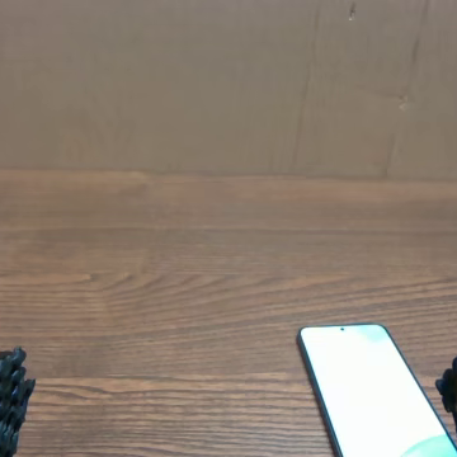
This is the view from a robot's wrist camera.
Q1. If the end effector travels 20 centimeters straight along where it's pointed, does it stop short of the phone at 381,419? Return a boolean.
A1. False

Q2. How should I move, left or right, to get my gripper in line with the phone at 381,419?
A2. Right

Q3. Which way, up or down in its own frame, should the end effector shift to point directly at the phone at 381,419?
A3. Down

